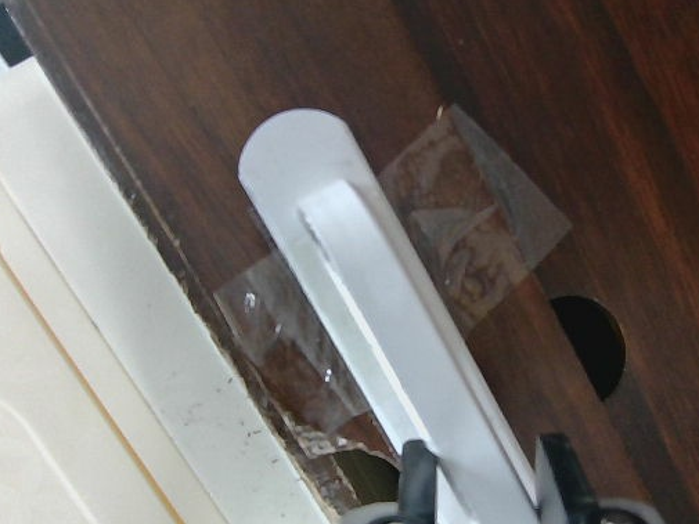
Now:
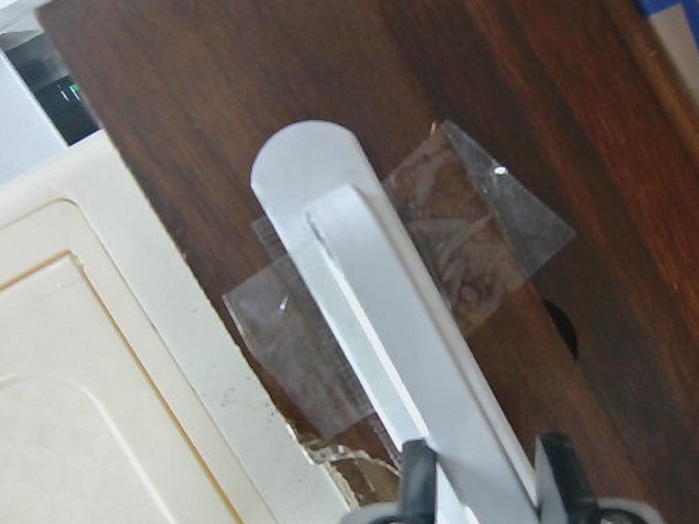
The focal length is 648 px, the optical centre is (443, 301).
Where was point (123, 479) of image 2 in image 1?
[60, 513]
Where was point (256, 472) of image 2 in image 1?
[229, 504]
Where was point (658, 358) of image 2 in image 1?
out of view
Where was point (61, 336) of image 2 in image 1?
out of view
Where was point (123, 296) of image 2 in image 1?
[54, 285]
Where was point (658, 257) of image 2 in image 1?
out of view
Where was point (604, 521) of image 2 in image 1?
on the gripper
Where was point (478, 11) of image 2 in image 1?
out of view
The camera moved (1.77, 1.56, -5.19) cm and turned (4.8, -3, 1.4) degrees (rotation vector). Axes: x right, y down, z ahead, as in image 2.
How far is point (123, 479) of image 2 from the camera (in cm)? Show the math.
In image 1: (60, 513)
Lens distortion: small
Corrected for the turn = (60, 513) rotated by (-4.8, 3, -1.4) degrees = (99, 577)
Shift in y = 577 - 479 = 98 px
Pixels from centre = 577 - 301 = 276 px
Depth = (focal length · move down - pixels from centre · move ahead) / shift = (648 · 1.56 - 276 · (-5.19)) / 98 = (1010.88 - (-1432.44)) / 98 = 2443.32 / 98 = 24.9 cm
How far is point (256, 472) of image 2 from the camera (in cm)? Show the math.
In image 1: (229, 504)
Lens distortion: small
Corrected for the turn = (229, 504) rotated by (-4.8, 3, -1.4) degrees = (266, 567)
Shift in y = 567 - 472 = 95 px
Pixels from centre = 567 - 301 = 266 px
Depth = (focal length · move down - pixels from centre · move ahead) / shift = (648 · 1.56 - 266 · (-5.19)) / 95 = (1010.88 - (-1380.54)) / 95 = 2391.42 / 95 = 25.2 cm
